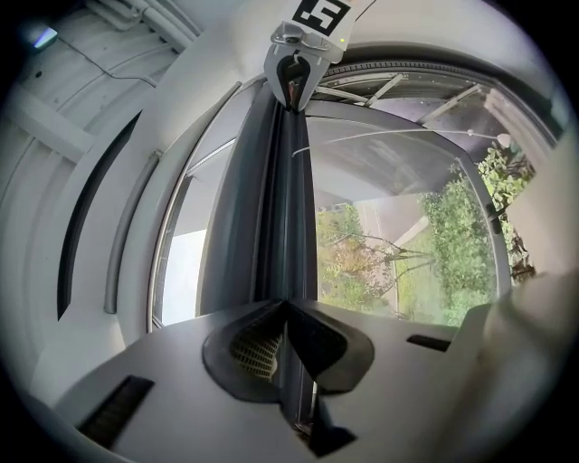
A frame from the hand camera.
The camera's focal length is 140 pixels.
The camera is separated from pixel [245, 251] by 11.7 centimetres.
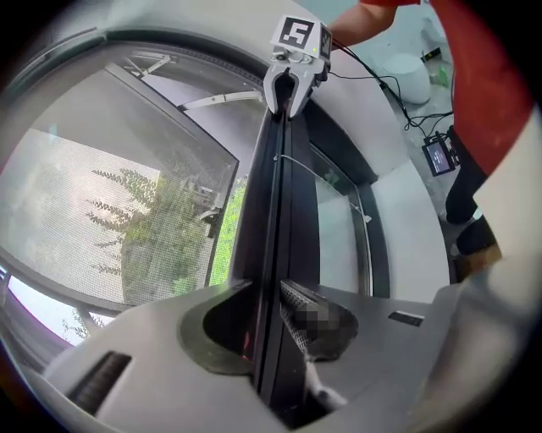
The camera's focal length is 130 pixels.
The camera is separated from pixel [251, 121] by 45.6 centimetres.
